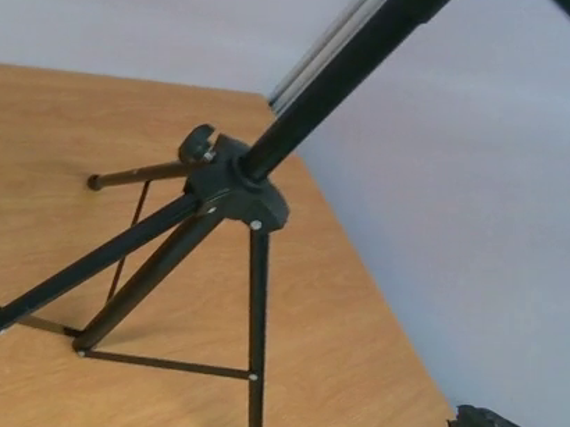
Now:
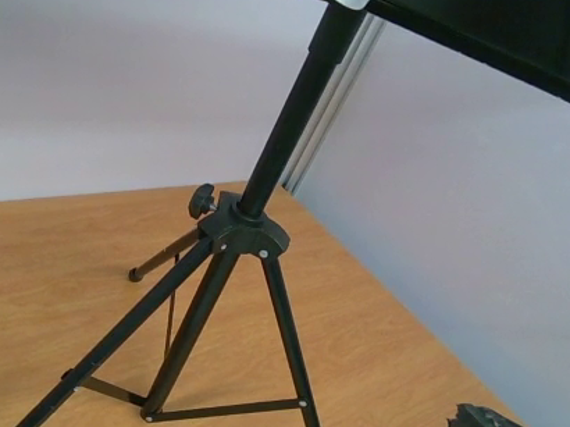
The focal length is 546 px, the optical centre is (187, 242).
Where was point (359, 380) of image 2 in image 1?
[304, 334]
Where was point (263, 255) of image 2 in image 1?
[255, 226]
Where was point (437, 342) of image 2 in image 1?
[385, 305]
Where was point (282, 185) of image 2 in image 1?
[269, 103]
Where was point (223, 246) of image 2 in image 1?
[211, 209]
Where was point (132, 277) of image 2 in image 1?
[92, 184]
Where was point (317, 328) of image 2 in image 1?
[274, 272]
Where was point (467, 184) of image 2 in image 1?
[464, 154]
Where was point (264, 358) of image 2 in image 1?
[215, 296]
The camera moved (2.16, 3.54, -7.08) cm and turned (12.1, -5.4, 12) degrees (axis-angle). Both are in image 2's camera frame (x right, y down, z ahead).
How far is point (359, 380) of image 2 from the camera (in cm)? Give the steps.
Same point in image 1: (304, 334)
Lens distortion: small
Corrected for the turn = (304, 334) rotated by (-12.1, 5.4, -12) degrees = (398, 427)
Parallax in y = 427 - 380 = 47 px
Pixels from centre = 427 - 242 = 185 px
Depth = (focal length * move down - pixels from centre * move ahead) / parallax = (546 * 3.54 - 185 * (-7.08)) / 47 = (1932.84 - (-1309.8)) / 47 = 3242.64 / 47 = 69.0 cm
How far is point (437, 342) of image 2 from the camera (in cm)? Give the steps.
Same point in image 1: (385, 305)
Lens distortion: small
Corrected for the turn = (385, 305) rotated by (-12.1, 5.4, -12) degrees = (477, 378)
Parallax in x = 477 - 437 = 40 px
Pixels from centre = 477 - 187 = 290 px
Depth = (focal length * move right - pixels from centre * move ahead) / parallax = (546 * 2.16 - 290 * (-7.08)) / 40 = (1179.36 - (-2053.2)) / 40 = 3232.56 / 40 = 80.8 cm
